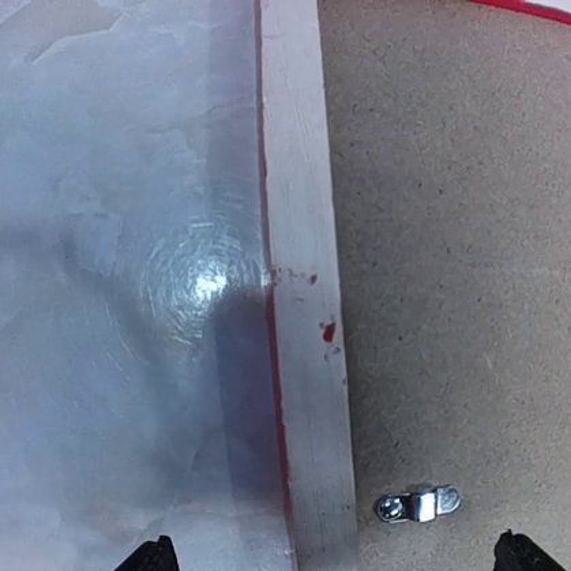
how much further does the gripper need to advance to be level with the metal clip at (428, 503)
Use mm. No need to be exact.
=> 26
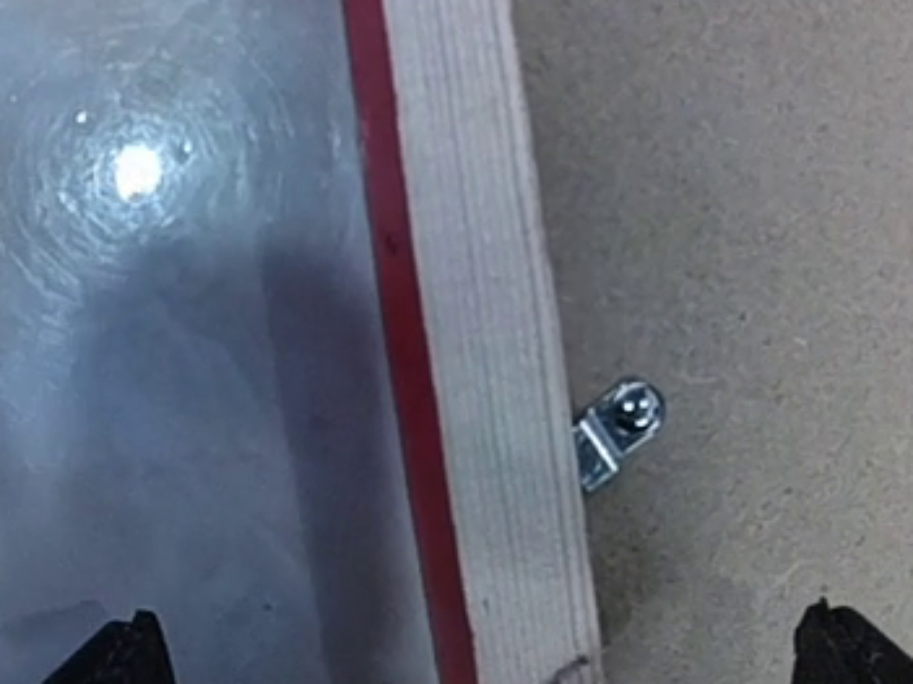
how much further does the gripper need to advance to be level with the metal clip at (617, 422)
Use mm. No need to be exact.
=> 25
